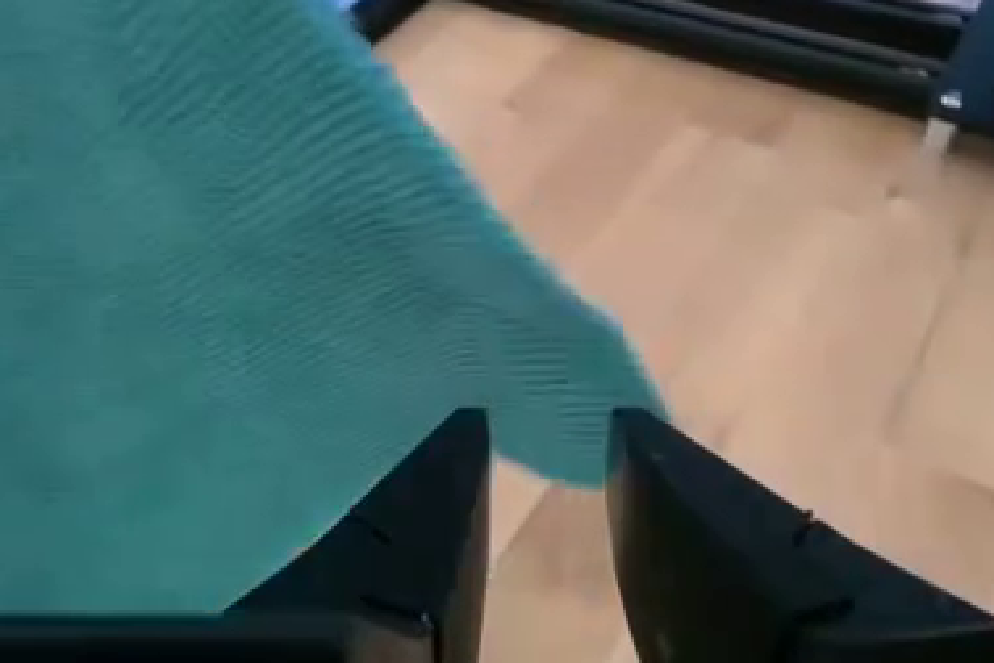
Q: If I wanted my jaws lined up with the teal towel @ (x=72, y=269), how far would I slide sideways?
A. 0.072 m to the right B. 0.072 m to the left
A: B
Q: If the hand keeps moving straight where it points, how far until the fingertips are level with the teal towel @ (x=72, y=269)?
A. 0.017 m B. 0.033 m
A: B
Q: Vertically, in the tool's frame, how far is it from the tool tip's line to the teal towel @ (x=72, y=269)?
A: 0.016 m up.
